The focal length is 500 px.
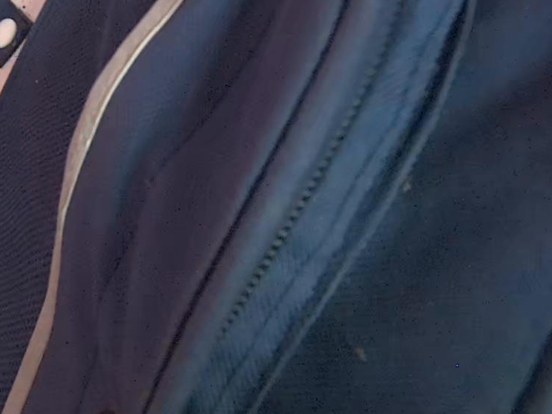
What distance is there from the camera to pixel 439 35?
0.09 meters

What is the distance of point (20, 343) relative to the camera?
0.17 metres

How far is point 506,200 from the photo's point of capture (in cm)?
8.6

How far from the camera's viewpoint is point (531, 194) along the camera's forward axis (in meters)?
0.09

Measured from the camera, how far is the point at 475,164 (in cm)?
8.8

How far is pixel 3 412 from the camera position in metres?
0.16

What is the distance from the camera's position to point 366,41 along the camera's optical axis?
79mm

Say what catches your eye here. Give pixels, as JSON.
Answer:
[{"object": "bag", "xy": [375, 186]}]

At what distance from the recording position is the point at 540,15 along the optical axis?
88 mm

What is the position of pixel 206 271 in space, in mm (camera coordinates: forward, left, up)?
(83, 12, -10)

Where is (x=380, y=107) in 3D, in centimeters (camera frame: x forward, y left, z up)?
(8.4, -1.5, 1.5)
